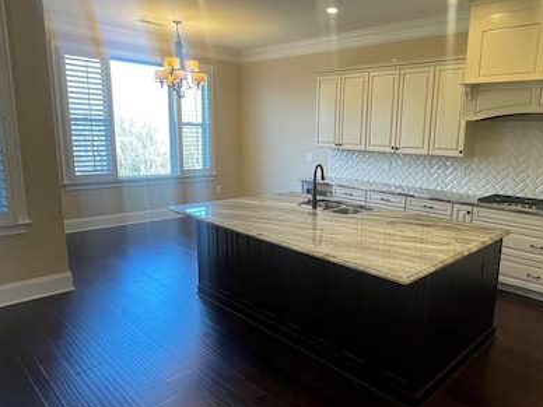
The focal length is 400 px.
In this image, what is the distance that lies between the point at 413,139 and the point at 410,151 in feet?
0.49

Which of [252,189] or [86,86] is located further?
[252,189]

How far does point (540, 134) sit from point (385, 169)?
77.2 inches

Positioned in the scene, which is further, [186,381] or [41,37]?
[41,37]

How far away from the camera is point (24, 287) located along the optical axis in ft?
12.7

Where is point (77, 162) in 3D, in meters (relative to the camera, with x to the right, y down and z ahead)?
(-2.60, -0.55, 6.05)

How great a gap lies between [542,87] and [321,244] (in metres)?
2.65

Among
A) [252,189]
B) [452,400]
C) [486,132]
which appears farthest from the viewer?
[252,189]

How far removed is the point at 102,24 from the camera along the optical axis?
5.82m

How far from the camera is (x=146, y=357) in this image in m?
2.85

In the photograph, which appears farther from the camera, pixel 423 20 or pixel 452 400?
pixel 423 20

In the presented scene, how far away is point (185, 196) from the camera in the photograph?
7.16 meters

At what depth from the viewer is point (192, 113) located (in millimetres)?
7051

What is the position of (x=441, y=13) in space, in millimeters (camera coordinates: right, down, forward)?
(1866, -2076, 4164)

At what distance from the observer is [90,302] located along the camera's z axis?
12.4ft

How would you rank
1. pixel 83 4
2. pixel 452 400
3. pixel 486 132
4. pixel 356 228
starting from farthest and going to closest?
pixel 83 4 → pixel 486 132 → pixel 356 228 → pixel 452 400

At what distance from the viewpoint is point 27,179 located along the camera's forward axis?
3784 mm

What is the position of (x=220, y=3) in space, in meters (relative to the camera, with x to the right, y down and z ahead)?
(-0.50, -2.11, 4.42)

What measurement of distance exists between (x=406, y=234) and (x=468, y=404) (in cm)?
105

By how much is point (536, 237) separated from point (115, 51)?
232 inches

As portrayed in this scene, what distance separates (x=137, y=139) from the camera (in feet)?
21.6

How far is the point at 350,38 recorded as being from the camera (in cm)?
537

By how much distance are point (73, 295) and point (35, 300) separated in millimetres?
281
